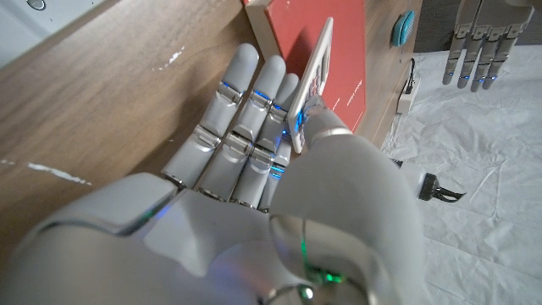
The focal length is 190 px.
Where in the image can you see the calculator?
(313,78)

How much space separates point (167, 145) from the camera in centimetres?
13.0

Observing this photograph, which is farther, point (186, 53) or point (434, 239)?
point (434, 239)

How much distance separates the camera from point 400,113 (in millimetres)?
829

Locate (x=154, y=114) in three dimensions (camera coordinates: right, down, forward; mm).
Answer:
(-72, -25, 119)

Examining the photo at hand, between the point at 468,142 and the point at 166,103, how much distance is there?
940 millimetres

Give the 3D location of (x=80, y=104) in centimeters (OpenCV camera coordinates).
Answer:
(-9.3, -2.4, 9.3)

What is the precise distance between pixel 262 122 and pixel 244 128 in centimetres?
1.4

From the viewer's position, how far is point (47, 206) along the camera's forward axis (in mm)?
94

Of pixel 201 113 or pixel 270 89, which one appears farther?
pixel 201 113

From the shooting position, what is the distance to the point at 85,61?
3.59 inches

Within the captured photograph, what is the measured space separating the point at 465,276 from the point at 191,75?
761mm

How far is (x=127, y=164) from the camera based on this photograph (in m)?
0.115

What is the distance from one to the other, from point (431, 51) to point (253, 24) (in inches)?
44.81

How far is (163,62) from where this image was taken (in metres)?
0.116

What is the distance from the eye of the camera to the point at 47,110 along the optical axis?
0.086 meters

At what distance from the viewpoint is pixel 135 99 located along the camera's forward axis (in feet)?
0.360

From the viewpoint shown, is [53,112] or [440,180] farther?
[440,180]
